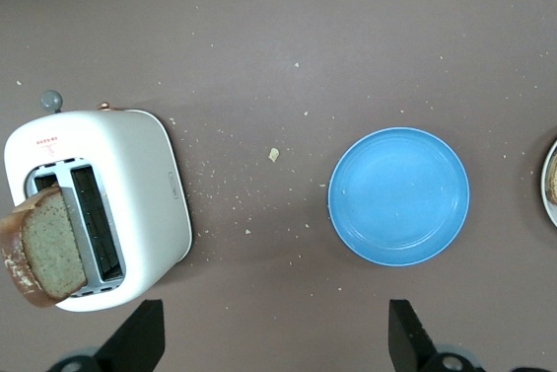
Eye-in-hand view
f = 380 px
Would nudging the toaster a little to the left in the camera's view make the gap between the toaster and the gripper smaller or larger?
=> larger
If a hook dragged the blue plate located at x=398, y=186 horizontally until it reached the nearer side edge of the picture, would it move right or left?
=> right
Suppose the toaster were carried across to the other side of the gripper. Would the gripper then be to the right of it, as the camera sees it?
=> no
